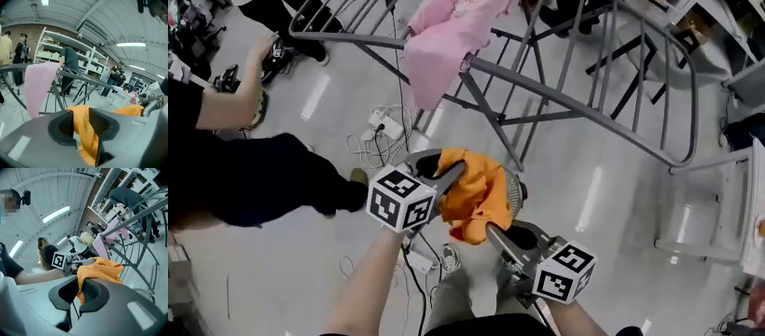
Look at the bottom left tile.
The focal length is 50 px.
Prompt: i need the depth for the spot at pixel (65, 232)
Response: 3.849 m

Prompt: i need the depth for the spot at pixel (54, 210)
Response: 1.484 m

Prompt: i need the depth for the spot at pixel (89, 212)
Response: 2.395 m

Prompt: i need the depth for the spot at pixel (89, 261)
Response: 0.192 m

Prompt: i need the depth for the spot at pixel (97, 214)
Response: 1.630 m

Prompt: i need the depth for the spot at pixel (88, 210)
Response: 2.333 m

